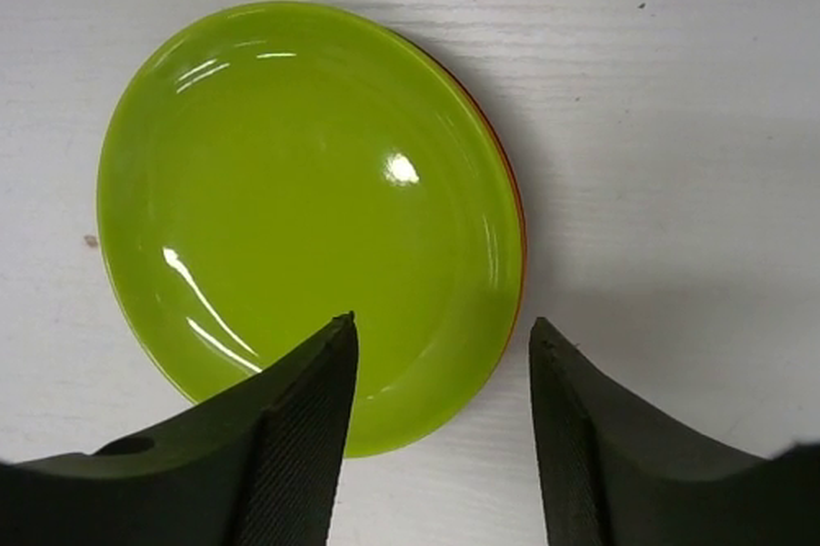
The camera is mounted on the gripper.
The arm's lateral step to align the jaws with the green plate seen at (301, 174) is 5.2 cm left.
